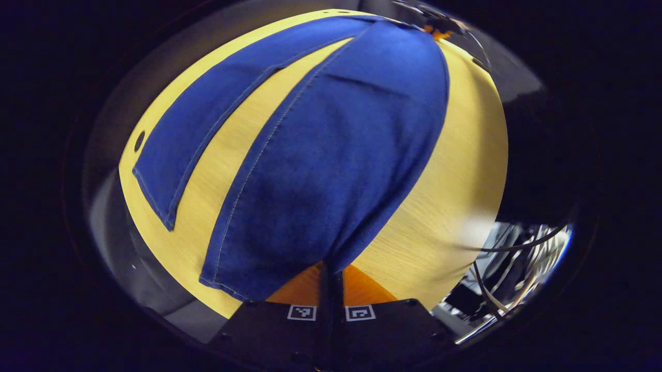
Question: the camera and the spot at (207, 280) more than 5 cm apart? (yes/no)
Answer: yes

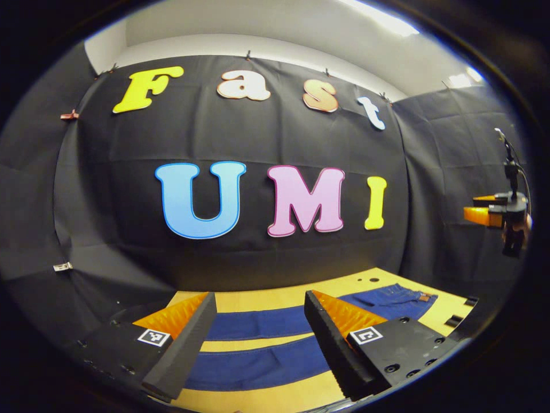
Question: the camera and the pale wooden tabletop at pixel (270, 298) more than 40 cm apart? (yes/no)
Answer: yes

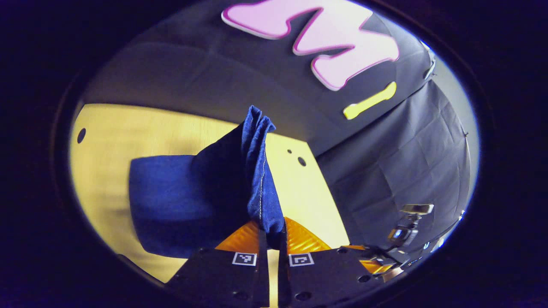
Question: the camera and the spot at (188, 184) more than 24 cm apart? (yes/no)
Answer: no

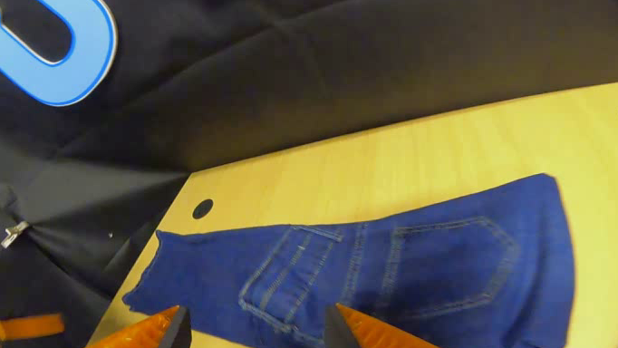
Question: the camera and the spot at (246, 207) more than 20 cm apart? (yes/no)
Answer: yes

